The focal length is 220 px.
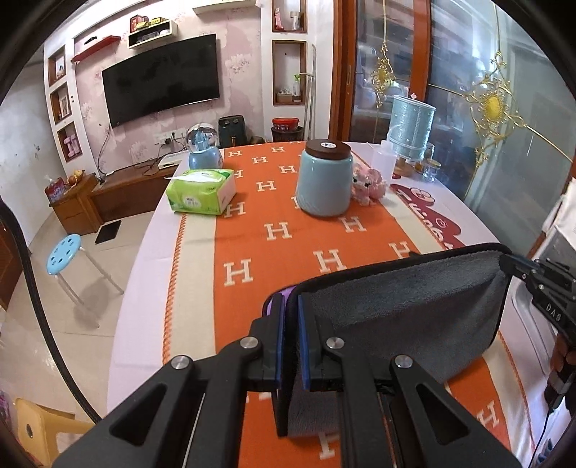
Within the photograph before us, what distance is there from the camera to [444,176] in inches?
24.91

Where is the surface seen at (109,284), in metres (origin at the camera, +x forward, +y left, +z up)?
(1.170, 1.243, -0.283)

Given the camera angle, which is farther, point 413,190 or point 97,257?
point 97,257

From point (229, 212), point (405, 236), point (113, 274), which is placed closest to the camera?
point (405, 236)

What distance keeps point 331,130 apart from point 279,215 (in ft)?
4.319

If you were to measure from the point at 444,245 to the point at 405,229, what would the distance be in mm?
100

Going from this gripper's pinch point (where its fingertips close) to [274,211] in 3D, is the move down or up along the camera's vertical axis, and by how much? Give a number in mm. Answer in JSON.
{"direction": "up", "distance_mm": 103}

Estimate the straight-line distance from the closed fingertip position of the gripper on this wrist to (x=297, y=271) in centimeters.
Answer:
21.7

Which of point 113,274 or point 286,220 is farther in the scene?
point 113,274

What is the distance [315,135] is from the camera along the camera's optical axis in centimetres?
181.7

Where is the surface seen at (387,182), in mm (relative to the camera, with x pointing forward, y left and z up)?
(519, -261, 160)

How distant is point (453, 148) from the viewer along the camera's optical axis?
55.7 cm

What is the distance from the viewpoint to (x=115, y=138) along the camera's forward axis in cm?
148.6

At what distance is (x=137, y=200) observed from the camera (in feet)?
5.358

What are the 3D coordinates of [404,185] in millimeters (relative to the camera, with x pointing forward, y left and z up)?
(571, -345, 171)

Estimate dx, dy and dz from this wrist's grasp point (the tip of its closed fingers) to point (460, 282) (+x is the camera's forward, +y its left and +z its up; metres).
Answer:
(0.014, -0.149, 0.002)

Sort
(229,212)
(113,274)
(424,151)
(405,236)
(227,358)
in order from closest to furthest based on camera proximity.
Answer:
(227,358) → (405,236) → (229,212) → (424,151) → (113,274)

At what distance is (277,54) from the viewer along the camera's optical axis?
1.378 metres

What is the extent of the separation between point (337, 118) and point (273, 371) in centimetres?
161.1

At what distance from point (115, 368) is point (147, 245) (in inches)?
10.09

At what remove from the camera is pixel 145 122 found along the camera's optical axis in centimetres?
151.2

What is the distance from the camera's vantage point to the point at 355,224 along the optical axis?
1.426 feet

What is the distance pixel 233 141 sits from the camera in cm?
164.4

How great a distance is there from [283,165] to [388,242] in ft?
1.287

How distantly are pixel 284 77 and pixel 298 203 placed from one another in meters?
1.739

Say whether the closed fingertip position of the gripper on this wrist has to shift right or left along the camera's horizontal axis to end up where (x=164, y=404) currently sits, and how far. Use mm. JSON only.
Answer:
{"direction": "left", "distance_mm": 35}

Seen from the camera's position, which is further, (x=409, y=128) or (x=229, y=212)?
(x=409, y=128)
